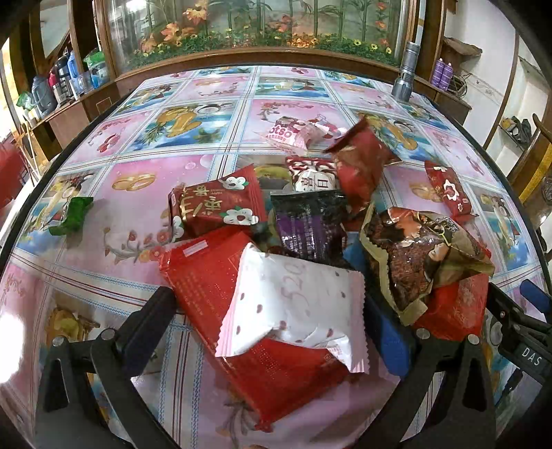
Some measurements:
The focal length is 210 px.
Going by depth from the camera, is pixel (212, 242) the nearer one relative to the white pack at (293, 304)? nope
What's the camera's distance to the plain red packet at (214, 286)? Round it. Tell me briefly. The camera is separated from the plain red packet at (214, 286) by 4 inches.
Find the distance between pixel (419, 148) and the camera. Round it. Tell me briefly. In camera coordinates, pixel (419, 148) has a depth of 8 inches.
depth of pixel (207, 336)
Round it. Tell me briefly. Along the camera's viewing axis, pixel (207, 336) is 3 inches out.
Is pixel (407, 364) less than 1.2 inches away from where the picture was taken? nope
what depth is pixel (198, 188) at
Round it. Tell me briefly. Pixel (198, 188) has a depth from the camera of 5 inches.
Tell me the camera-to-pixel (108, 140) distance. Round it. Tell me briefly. From where the picture was taken, pixel (108, 140) is about 9 inches away.
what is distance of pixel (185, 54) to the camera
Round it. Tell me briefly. In camera coordinates, pixel (185, 54) has a depth of 33 inches.
